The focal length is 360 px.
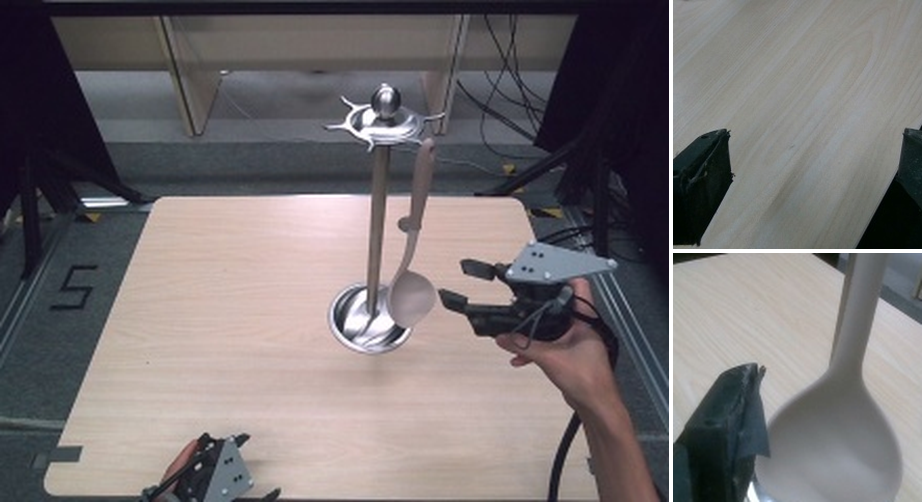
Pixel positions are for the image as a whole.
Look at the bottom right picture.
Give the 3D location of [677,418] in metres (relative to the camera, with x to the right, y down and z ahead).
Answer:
(-0.128, 0.043, 0.390)

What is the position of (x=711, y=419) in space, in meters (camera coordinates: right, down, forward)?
(-0.017, 0.008, 0.071)

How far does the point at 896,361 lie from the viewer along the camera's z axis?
0.49 metres

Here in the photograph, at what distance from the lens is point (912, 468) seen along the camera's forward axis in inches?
14.61

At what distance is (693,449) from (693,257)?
2.338ft

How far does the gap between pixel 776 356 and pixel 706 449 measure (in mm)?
409

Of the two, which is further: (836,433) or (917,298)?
(917,298)

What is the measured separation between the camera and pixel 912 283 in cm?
205.3

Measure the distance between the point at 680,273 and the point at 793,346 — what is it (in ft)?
0.84

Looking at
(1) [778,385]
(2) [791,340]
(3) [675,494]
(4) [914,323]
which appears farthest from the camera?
(4) [914,323]

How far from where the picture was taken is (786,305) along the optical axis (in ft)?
1.86

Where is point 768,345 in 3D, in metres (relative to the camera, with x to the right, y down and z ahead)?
(-0.039, -0.044, 0.494)

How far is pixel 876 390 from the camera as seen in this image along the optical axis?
45.0cm

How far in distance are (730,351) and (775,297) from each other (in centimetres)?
15.5

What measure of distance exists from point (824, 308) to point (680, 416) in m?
0.29

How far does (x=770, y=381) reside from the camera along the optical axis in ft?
1.45

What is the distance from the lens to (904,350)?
0.52m

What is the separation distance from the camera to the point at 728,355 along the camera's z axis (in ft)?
1.54

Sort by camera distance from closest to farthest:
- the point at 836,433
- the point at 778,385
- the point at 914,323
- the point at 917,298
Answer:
the point at 836,433 < the point at 778,385 < the point at 914,323 < the point at 917,298

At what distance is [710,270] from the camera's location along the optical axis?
2.046 ft

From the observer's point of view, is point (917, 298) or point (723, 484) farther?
point (917, 298)

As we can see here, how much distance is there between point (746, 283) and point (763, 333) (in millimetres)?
137

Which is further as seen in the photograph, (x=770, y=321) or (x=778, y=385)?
(x=770, y=321)
